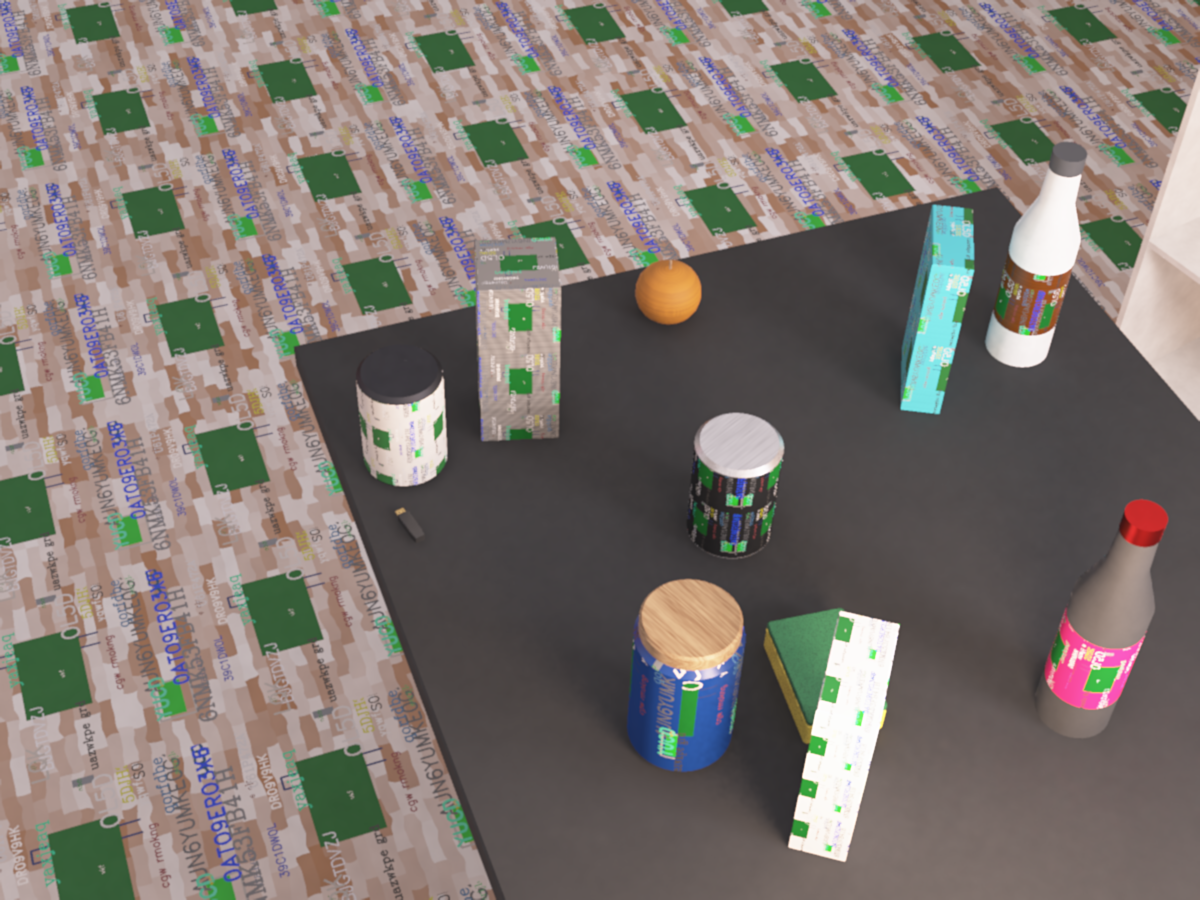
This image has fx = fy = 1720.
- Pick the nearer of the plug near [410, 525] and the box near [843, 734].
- the box
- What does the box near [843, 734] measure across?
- 0.04 m
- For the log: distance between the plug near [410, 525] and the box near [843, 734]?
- 0.47 m
